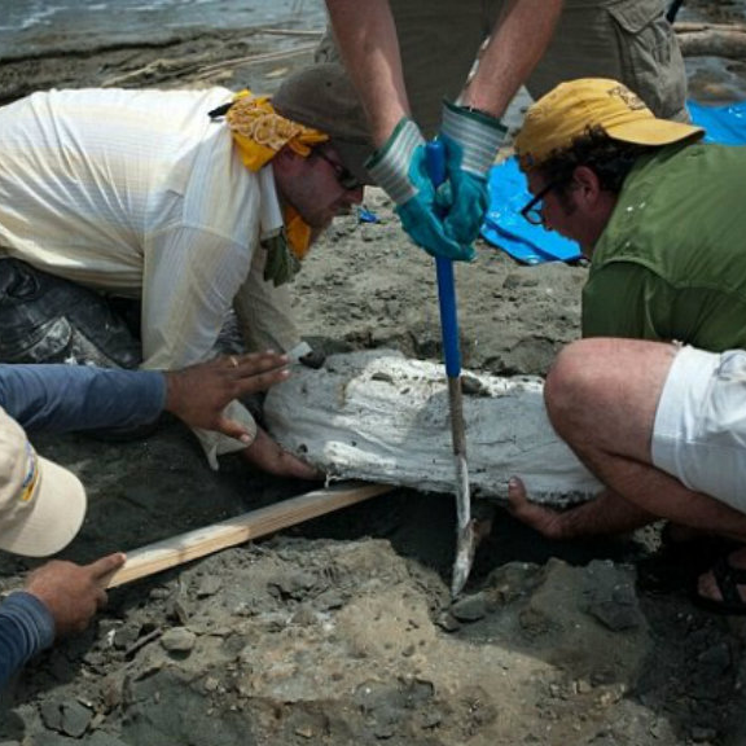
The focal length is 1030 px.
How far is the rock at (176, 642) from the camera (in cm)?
245.1
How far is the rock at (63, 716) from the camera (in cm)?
232.8
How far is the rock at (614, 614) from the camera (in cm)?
233.2
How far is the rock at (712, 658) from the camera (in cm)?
226.8
